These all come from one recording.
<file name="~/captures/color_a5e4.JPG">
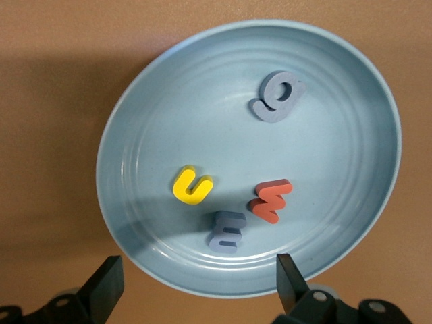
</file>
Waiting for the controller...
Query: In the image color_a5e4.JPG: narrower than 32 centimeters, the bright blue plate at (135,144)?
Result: yep
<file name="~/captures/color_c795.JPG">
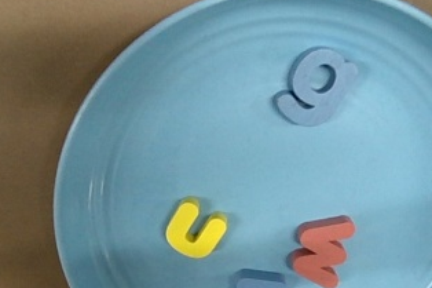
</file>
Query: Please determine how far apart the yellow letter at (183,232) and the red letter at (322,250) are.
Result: about 6 centimeters
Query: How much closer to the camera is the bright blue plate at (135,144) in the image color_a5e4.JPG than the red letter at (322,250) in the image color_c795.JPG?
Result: 8 centimeters
